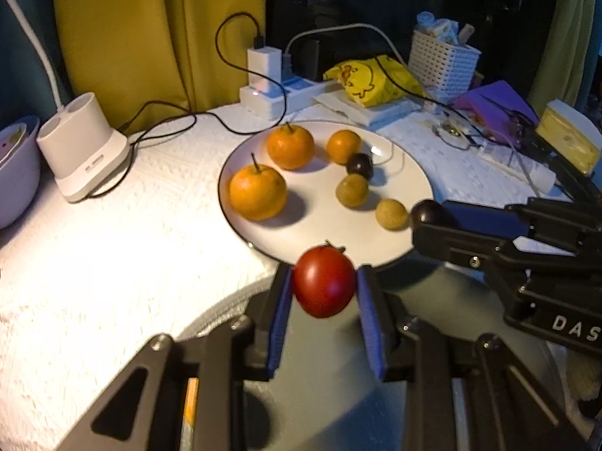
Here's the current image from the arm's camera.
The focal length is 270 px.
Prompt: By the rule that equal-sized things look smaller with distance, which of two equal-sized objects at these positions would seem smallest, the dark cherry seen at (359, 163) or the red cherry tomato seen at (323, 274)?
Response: The dark cherry.

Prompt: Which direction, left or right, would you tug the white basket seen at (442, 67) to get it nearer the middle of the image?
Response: Left.

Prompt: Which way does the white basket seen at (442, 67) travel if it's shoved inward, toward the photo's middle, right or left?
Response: Left.

